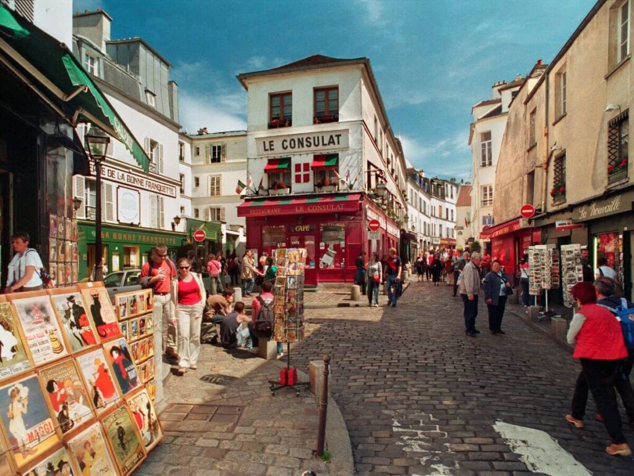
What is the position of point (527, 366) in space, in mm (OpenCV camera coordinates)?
(3253, 1988, 6738)

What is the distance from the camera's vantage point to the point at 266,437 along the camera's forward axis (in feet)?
13.5

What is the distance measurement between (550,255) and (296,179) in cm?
1265

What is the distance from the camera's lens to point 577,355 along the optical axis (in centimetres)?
415

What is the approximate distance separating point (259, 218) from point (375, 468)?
1838cm

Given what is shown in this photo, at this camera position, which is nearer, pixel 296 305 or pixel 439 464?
pixel 439 464

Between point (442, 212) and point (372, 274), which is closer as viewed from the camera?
point (372, 274)

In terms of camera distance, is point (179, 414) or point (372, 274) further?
point (372, 274)

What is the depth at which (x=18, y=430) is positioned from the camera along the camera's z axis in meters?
2.42

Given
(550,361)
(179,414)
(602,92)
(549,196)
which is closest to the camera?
(179,414)

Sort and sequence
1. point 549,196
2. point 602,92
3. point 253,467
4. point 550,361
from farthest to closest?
point 549,196, point 602,92, point 550,361, point 253,467

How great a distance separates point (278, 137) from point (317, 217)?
4471mm

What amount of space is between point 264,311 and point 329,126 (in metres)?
15.3

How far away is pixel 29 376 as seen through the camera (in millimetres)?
2598

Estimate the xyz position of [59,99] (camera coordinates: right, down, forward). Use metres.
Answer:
(-3.48, -1.87, 5.88)

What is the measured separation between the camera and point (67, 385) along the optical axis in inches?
113

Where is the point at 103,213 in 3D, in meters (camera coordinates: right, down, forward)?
(-9.97, -1.14, 20.34)

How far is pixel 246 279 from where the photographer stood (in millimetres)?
17141

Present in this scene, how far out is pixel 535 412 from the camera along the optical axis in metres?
4.83

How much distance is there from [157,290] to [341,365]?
3047 millimetres

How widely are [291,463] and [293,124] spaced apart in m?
19.3

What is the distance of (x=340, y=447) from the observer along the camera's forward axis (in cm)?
386

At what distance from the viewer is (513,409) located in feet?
16.0
